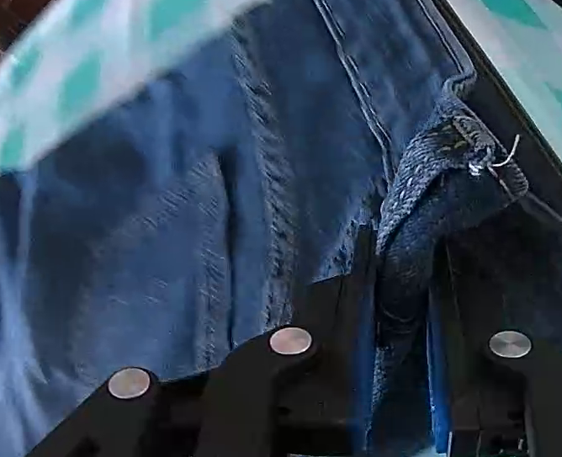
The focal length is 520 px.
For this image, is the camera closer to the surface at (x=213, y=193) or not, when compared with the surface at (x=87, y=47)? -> Yep
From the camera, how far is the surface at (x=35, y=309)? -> About 28.1 cm
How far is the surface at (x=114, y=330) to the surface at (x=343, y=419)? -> About 20.2 cm
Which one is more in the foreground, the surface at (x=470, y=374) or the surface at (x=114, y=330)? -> The surface at (x=470, y=374)
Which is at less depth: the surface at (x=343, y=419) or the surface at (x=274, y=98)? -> The surface at (x=343, y=419)
